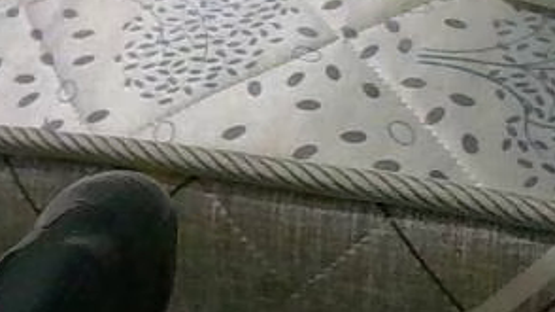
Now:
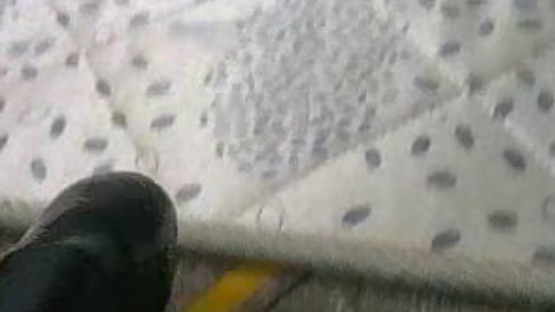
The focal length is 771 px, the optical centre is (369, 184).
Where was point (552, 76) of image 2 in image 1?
[414, 26]
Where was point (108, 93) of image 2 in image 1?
[40, 38]
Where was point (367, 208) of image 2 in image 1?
[243, 128]
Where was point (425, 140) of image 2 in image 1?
[300, 75]
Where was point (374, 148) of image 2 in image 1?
[256, 81]
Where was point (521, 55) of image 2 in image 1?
[392, 10]
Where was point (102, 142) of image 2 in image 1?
[31, 76]
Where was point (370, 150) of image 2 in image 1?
[253, 82]
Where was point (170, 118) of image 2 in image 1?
[90, 57]
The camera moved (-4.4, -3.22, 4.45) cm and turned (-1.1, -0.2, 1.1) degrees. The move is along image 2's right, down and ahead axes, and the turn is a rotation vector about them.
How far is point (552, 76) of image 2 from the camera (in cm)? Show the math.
In image 1: (414, 26)
Lens distortion: small
With the camera's turn undone = (414, 26) rotated by (1.1, 0.2, -1.1) degrees = (414, 10)
Parallax in x = 414 − 552 = -138 px
Pixels from centre = 414 − 369 = 45 px
Depth = (focal length × move right − pixels from centre × move ahead) / parallax = (771 × (-4.4) − 45 × 4.45) / (-138) = (-3392.4 − 200.25) / (-138) = -3592.65 / (-138) = 26.0 cm
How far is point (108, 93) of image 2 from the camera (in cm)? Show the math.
In image 1: (40, 38)
Lens distortion: small
With the camera's turn undone = (40, 38) rotated by (1.1, 0.2, -1.1) degrees = (39, 29)
Parallax in x = 39 − 108 = -69 px
Pixels from centre = 39 − 369 = -330 px
Depth = (focal length × move right − pixels from centre × move ahead) / parallax = (771 × (-4.4) − (-330) × 4.45) / (-69) = (-3392.4 − (-1468.5)) / (-69) = -1923.9 / (-69) = 27.9 cm
